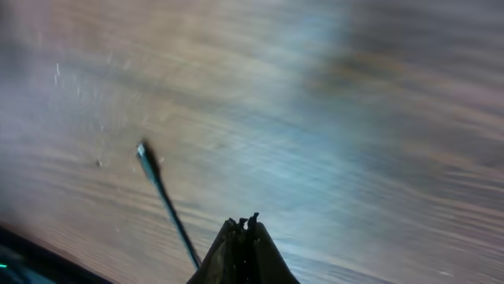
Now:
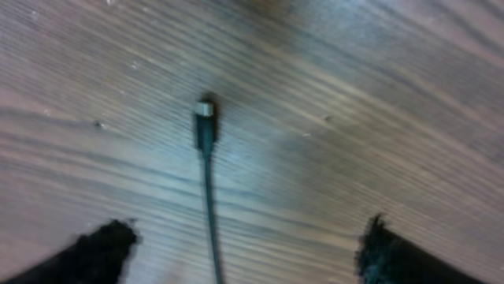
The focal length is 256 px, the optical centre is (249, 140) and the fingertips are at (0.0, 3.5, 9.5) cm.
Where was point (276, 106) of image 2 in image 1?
[182, 142]
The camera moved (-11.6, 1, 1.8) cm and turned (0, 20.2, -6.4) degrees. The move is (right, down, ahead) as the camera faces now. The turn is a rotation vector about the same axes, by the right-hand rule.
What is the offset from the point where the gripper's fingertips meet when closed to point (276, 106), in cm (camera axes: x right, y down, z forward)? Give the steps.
In image 1: (182, 142)
Lens distortion: small
Corrected for the turn = (182, 142) rotated by (0, -20.2, 6.4) degrees = (71, 128)
Disparity in x = 71 − 276 = -205 px
Pixels from centre = 71 − 249 = -178 px
Depth = (focal length × move right − pixels from centre × move ahead) ÷ disparity = (256 × (-11.6) − (-178) × 1.8) ÷ (-205) = (-2969.6 − (-320.4)) ÷ (-205) = -2649.2 ÷ (-205) = 12.9 cm
Right of the camera = (x − centre x) × depth ÷ focal length = (276 − 249) × 12.9 ÷ 256 = 1.4 cm
Down from the camera = (y − centre y) × depth ÷ focal length = (106 − 140) × 12.9 ÷ 256 = -1.7 cm
Offset = (right, down, depth) − fingertips = (1.4, -1.7, 12.9) − (0.0, 3.5, 9.5) = (1.4, -5.2, 3.4) cm
Would the fingertips close on that exact spot? no
